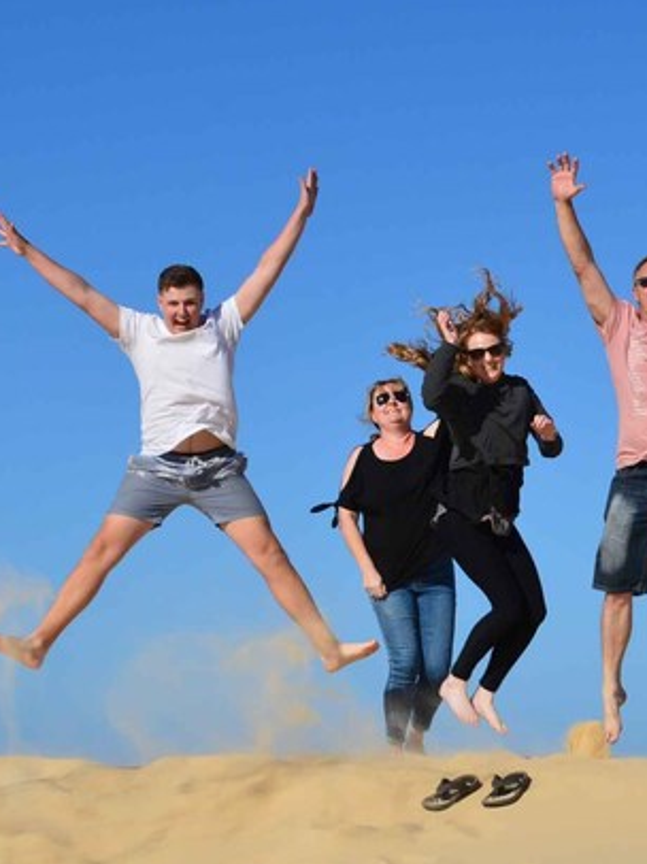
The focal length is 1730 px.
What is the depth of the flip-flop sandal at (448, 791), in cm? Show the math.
Endpoints: (422, 807), (477, 776)
Physical size ≈ 33.3 cm
Size in the image = √((477 − 422)² + (807 − 776)²) = 63 px
Distance = focal length × physical size / size in the image = 1730 × 33.3 / 63 = 914.4 cm
